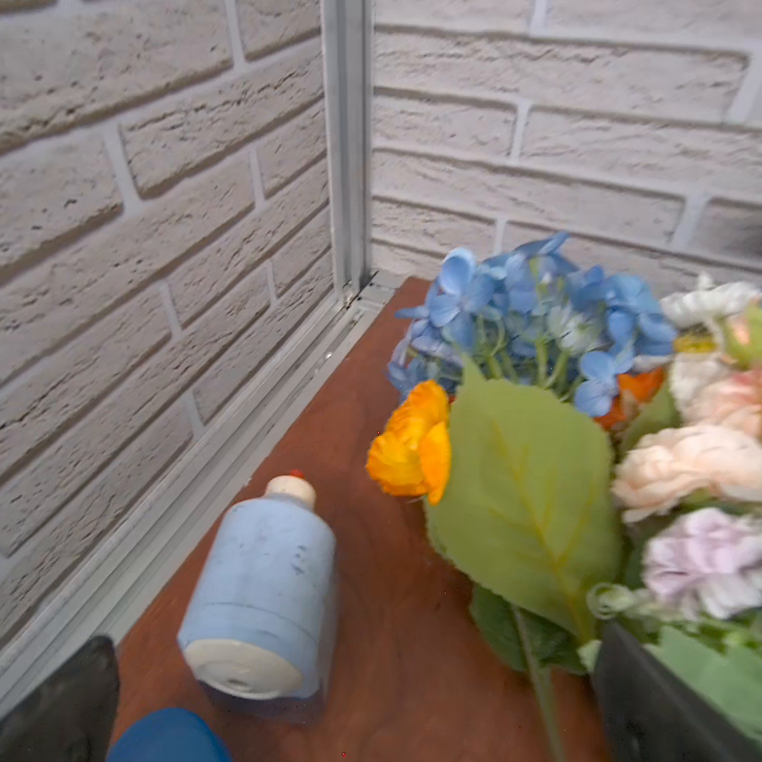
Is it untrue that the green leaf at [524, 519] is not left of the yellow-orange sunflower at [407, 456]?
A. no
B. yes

A

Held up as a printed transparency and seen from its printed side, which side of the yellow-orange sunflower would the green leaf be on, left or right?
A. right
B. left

A

